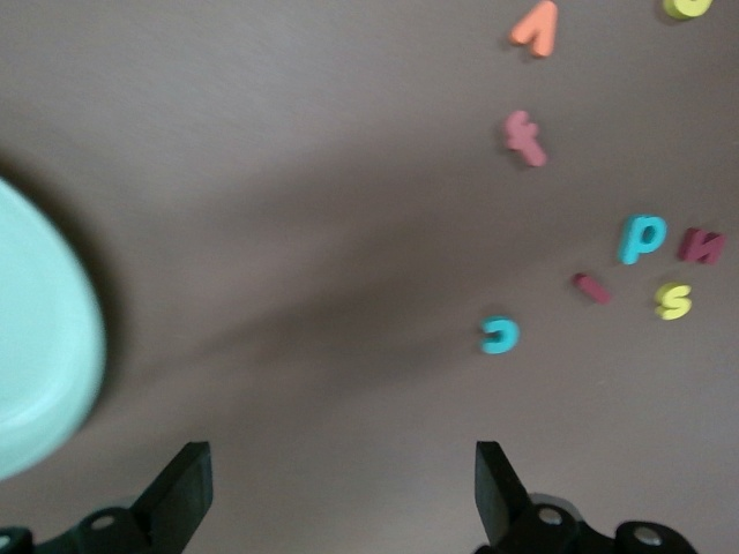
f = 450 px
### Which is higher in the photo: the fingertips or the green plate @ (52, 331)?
the green plate @ (52, 331)

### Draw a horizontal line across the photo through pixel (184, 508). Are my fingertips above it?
yes

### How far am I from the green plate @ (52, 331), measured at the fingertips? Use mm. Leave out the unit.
182

